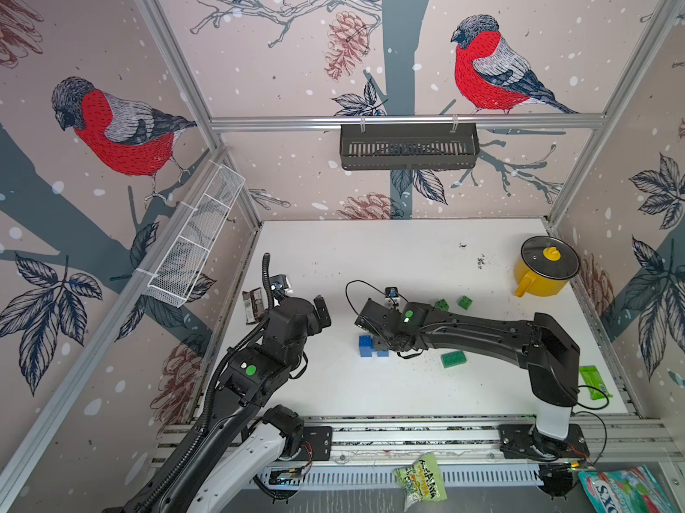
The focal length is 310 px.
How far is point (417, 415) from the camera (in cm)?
80.0
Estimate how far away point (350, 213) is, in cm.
125.3
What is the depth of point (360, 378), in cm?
85.4
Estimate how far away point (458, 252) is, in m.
1.14
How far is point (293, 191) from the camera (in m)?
1.18
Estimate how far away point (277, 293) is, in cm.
59.4
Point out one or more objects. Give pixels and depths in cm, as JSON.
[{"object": "yellow pot with lid", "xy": [545, 265], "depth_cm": 94.8}]
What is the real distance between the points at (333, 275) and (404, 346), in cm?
54.5
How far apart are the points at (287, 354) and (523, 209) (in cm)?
105.7
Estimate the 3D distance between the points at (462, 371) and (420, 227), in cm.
58.9
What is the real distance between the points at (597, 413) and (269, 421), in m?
0.71
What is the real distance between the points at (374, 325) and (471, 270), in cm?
56.4
